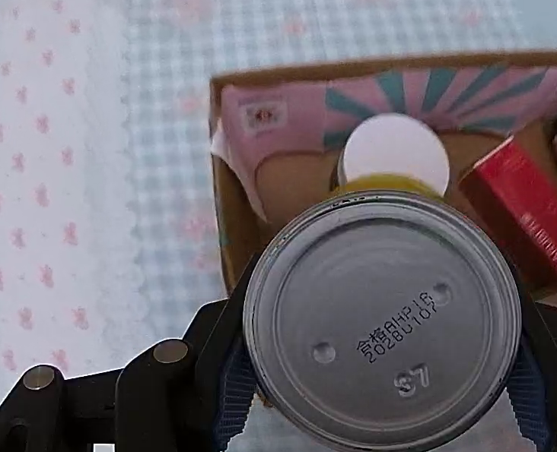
In this picture, how far from the camera is the can @ 381,323? (in cm) Number only. If something is missing from the image, reply 'None'. 8.3
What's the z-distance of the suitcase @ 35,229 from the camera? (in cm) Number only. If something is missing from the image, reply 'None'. None
Locate a red box and estimate the distance from the camera (cm). If something is missing from the image, reply 'None'. 528,213, 27.7 cm
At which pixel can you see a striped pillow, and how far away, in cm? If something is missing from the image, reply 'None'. None
